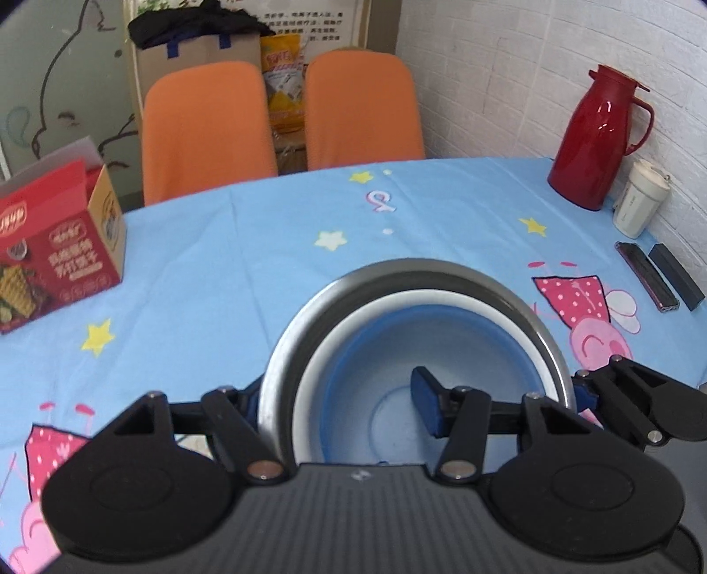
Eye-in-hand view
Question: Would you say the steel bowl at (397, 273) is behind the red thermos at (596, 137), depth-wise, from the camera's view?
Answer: no

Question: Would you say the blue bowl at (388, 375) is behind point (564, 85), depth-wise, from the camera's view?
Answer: no

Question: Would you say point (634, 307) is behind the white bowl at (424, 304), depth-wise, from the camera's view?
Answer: yes

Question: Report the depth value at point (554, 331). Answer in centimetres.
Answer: 32.0 centimetres

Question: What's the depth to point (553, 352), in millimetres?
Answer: 132 millimetres

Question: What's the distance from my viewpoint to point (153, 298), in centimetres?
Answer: 30.1 centimetres

